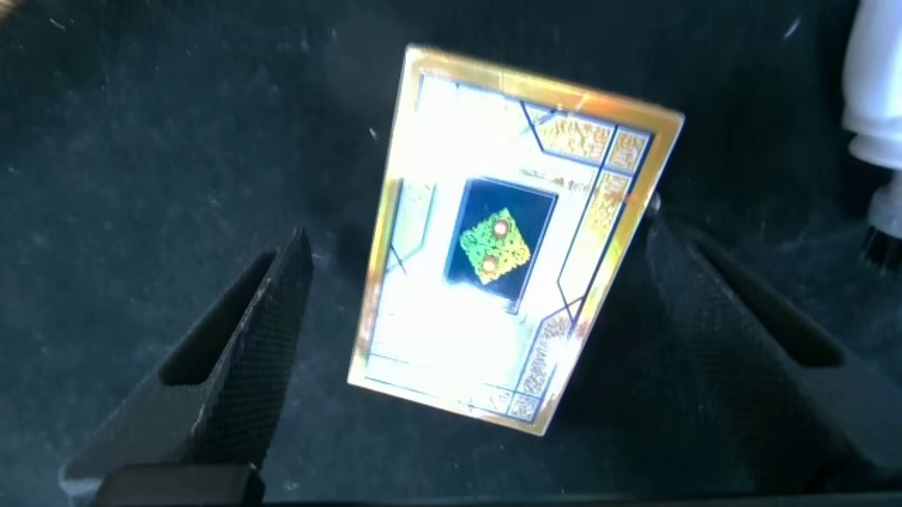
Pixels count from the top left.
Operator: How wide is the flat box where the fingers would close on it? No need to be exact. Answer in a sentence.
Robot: The flat box has a width of 59 millimeters.
